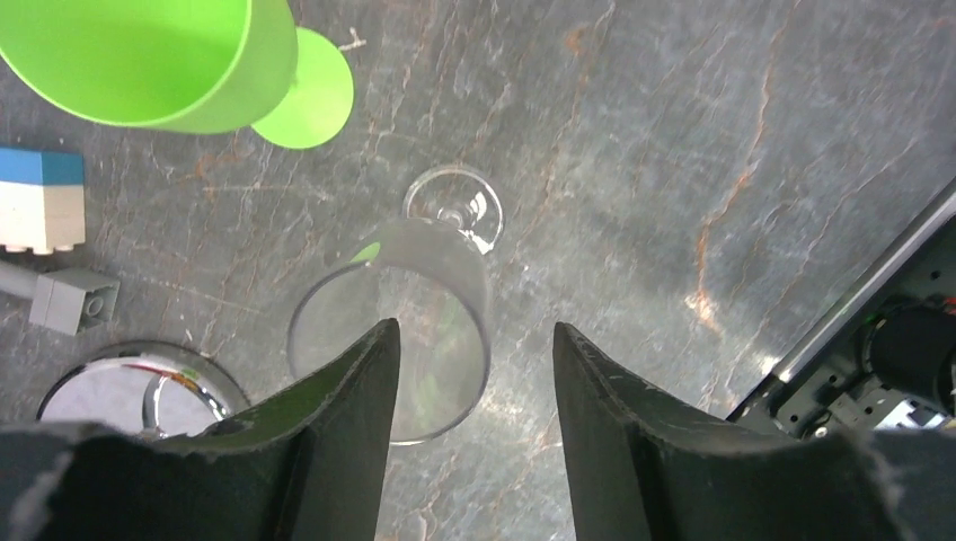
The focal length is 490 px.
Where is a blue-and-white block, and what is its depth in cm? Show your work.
Position in the image: (41, 175)
Edge pixels: (42, 152), (42, 254)
Apparent size = 254 - 152 = 102 px
Physical size ~ 6.1 cm
Distance from the camera = focal length * physical size / apparent size = 490 * 6.1 / 102 = 29.3 cm
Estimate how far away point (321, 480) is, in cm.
7.5
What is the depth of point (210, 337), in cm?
33.9
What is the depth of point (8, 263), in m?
0.310
